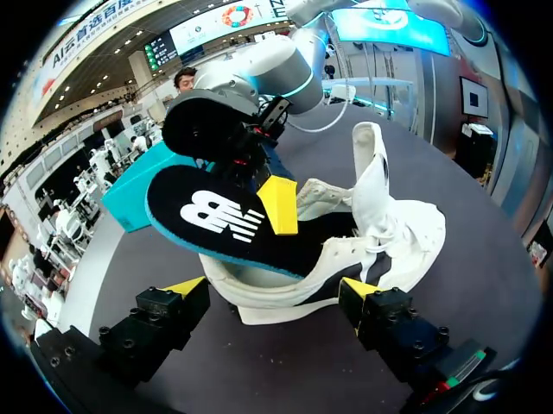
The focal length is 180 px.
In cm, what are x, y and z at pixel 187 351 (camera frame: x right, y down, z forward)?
(-11.6, 18.5, 16.7)

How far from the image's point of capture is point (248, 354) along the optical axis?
0.158 m

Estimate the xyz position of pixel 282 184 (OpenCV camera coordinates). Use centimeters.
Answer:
(0.5, -1.9, 12.7)

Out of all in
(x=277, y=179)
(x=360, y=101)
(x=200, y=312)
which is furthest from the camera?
(x=360, y=101)

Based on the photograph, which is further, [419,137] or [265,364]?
[419,137]

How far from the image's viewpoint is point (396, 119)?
2.200 m

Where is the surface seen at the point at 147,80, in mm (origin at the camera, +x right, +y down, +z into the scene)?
(-4970, -5114, 4389)

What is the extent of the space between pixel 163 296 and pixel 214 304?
0.183 meters

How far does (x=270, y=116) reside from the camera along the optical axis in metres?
0.148

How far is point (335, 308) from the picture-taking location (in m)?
0.178

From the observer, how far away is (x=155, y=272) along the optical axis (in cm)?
28.4

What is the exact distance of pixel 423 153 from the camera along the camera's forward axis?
337 mm

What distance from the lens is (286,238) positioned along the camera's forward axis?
12.8cm

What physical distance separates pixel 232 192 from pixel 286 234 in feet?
0.153

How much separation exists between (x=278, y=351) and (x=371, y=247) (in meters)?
0.146

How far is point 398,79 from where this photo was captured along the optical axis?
1.550 m

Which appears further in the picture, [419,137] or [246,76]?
[419,137]

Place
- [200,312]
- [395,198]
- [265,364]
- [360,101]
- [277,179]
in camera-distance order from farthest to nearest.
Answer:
[360,101] → [395,198] → [265,364] → [277,179] → [200,312]

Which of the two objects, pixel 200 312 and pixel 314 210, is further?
pixel 314 210

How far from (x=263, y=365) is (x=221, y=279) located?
0.119 metres

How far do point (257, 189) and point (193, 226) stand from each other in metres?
0.059

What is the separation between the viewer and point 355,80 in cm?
157.4

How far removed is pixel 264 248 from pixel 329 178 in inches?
11.07
